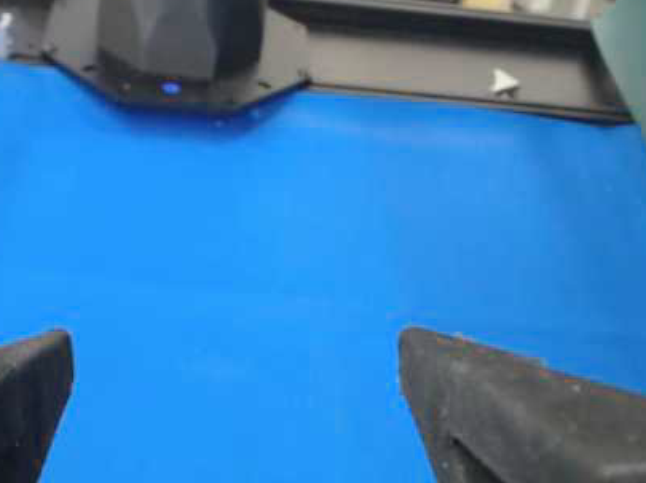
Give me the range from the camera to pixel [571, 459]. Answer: around 104 mm
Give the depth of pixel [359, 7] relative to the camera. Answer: around 895 mm
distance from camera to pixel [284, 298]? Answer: around 596 mm
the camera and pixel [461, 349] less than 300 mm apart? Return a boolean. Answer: true
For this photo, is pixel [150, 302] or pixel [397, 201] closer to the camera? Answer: pixel [150, 302]
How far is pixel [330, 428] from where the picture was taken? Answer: around 522 mm
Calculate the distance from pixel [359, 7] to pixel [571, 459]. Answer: around 821 mm
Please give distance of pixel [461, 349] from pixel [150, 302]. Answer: around 447 mm
